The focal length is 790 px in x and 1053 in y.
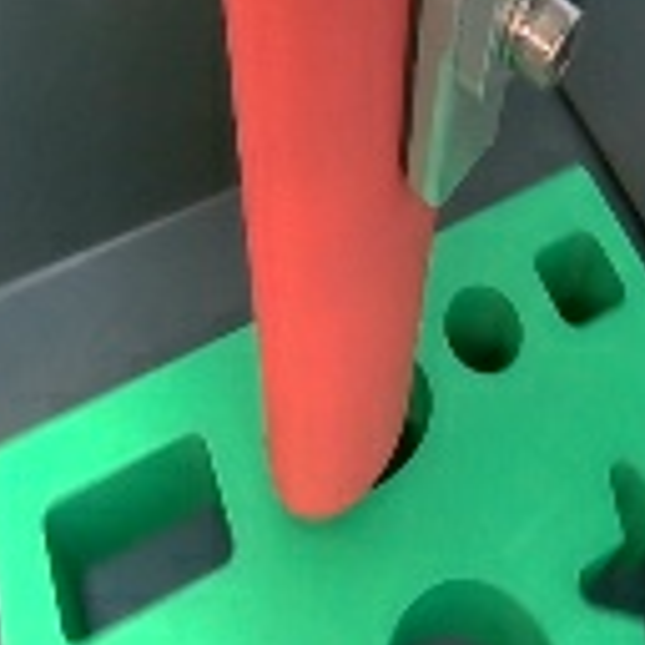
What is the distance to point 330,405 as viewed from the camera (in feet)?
0.580

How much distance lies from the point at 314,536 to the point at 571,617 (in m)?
0.078

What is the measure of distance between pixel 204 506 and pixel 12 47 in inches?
5.69

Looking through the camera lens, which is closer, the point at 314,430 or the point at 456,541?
the point at 314,430

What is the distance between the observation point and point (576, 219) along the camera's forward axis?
29.1 cm

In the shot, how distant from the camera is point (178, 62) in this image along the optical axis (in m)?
0.310

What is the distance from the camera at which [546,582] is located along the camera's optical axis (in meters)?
0.240

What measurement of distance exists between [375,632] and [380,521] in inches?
0.98

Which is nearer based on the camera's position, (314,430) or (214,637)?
(314,430)

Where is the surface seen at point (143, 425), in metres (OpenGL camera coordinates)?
(-0.058, -0.025, -0.257)

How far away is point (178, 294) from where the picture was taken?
1.095 feet

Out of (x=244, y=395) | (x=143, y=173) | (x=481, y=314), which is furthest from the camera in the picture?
(x=143, y=173)

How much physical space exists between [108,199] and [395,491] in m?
0.161

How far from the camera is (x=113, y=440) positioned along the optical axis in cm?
25.5

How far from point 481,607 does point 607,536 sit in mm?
42

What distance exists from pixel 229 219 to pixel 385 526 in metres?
0.145

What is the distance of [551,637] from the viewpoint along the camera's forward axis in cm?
23.4

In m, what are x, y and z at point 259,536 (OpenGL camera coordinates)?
(-0.019, -0.049, -0.244)

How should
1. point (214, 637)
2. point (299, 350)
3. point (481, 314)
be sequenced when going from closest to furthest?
point (299, 350) < point (214, 637) < point (481, 314)

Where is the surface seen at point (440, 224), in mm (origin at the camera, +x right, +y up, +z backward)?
(53, 33, -350)

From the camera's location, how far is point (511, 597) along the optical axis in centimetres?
23.9

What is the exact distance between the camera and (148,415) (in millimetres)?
258

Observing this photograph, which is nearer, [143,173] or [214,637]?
[214,637]
